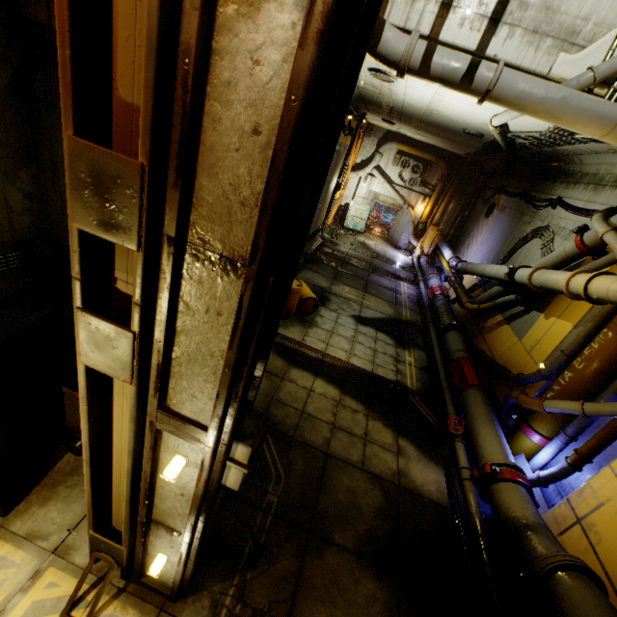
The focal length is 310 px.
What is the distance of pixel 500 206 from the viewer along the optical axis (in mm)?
14734

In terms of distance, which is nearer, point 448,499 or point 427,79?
point 427,79

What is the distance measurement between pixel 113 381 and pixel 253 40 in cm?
252

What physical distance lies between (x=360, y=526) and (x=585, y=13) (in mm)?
9037

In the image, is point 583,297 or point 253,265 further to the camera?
point 583,297

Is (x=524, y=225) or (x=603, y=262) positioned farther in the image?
(x=524, y=225)

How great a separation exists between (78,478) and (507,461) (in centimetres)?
765

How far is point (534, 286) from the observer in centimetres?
770

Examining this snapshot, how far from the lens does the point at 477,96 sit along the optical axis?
5.29m

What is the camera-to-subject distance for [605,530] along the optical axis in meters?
5.04

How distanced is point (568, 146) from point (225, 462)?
11.8m

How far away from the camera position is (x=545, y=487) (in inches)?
255

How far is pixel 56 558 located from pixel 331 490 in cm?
391

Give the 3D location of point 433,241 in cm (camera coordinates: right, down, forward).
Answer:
(804, -432, 1988)

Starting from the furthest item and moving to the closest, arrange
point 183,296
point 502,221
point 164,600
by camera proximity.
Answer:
point 502,221, point 164,600, point 183,296

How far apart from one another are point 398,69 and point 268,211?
5.57 m

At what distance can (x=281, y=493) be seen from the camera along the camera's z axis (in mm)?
5227

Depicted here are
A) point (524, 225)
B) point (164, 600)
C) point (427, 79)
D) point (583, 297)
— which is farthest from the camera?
point (524, 225)

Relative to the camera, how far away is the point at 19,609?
3.32 meters

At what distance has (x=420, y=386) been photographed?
9.15 metres

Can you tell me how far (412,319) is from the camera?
13086 millimetres

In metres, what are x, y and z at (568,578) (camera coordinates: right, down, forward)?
(3.52, 3.66, 4.18)

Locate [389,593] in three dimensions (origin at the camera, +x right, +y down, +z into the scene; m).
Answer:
(1.19, 4.14, 4.49)
